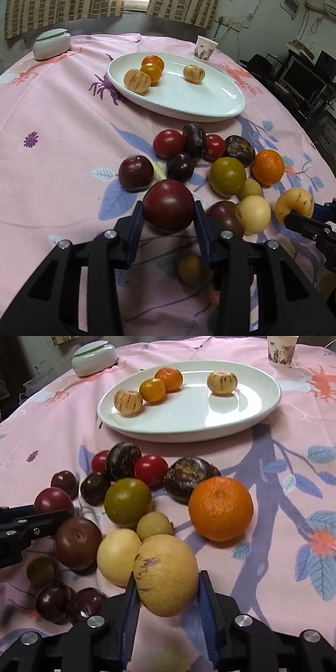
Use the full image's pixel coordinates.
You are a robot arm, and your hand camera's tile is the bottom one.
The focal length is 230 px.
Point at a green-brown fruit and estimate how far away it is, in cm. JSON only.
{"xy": [128, 500], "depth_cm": 17.1}
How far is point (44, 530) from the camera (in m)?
0.154
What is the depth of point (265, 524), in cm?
16.9
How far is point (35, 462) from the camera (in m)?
0.293
